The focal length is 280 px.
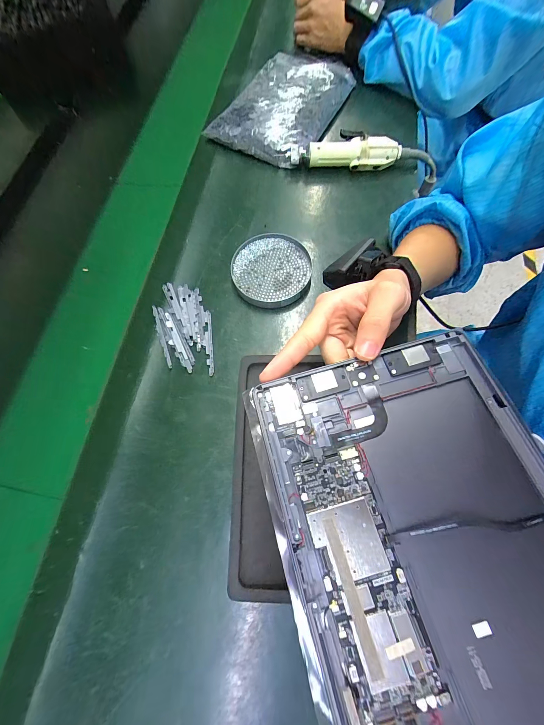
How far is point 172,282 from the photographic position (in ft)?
1.330

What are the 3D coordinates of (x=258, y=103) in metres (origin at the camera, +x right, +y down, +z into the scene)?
(-0.025, -0.451, 0.476)

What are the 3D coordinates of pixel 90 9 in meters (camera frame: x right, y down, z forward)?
(-0.365, -0.709, 0.542)

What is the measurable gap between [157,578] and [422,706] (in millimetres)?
257

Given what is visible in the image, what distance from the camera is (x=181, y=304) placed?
15.49 inches

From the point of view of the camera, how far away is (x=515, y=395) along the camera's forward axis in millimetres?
341

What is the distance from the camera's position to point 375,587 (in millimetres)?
161

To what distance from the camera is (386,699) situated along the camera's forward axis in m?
0.143

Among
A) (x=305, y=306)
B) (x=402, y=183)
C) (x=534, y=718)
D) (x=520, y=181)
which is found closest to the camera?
(x=534, y=718)

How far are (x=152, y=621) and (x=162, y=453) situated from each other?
0.532 feet

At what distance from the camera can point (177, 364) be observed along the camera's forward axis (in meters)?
0.369

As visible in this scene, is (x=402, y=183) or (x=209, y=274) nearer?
(x=209, y=274)

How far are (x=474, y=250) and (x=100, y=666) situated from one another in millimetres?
595

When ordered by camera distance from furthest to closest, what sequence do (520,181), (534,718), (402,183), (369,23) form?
(369,23) → (402,183) → (520,181) → (534,718)

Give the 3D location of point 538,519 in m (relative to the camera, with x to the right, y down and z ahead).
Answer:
(0.158, 0.094, 0.169)

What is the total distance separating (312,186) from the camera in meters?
0.472

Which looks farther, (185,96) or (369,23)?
(185,96)

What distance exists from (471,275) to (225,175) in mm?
415

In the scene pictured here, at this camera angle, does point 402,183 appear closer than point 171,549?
No

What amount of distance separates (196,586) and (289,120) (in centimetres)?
68.6

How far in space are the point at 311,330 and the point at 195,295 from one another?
243 mm

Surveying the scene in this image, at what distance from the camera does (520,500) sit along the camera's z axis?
0.176 m

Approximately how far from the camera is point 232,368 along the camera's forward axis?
37.0 centimetres
